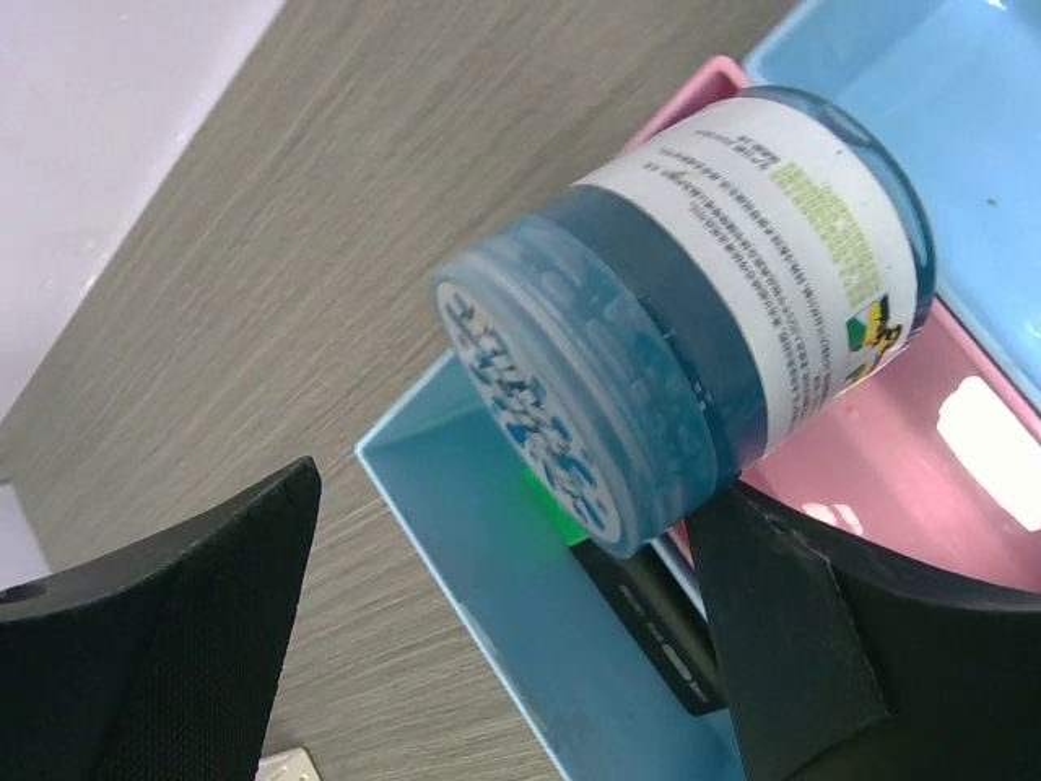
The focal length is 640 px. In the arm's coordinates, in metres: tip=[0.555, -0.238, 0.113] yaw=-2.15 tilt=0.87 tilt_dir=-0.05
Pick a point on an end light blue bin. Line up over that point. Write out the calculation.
End light blue bin: at (594, 700)
Spot straight below the gripper: (640, 412)
Error right in the picture ≈ 0.001 m
Error up in the picture ≈ -0.088 m
Picture right, in the arm's axes = (cos(yaw), sin(yaw)) = (cos(-2.15), sin(-2.15)) = (-0.547, -0.837)
Picture up, in the arm's axes = (-sin(yaw), cos(yaw)) = (0.837, -0.547)
Move = error right × picture right + error up × picture up = 0.001 × (-0.547, -0.837) + (-0.088) × (0.837, -0.547) = (-0.074, 0.047) m
Goal = tip + move = (0.555, -0.238) + (-0.074, 0.047) = (0.481, -0.191) m
Length of the move = √((-0.074)² + 0.047²) = 0.088 m
Lined up before moving (within 0.02 m)? 0.088 ≥ 0.02, so no
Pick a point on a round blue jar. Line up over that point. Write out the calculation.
Round blue jar: at (648, 329)
Spot straight below the gripper: (640, 412)
Error right in the picture ≈ 0.044 m
Error up in the picture ≈ 0.036 m
Picture right, in the arm's axes = (cos(yaw), sin(yaw)) = (cos(-2.15), sin(-2.15)) = (-0.547, -0.837)
Picture up, in the arm's axes = (-sin(yaw), cos(yaw)) = (0.837, -0.547)
Move = error right × picture right + error up × picture up = 0.044 × (-0.547, -0.837) + 0.036 × (0.837, -0.547) = (0.006, -0.057) m
Goal = tip + move = (0.555, -0.238) + (0.006, -0.057) = (0.561, -0.295) m
Length of the move = √(0.006² + (-0.057)²) = 0.057 m
Lined up before moving (within 0.02 m)? 0.057 ≥ 0.02, so no
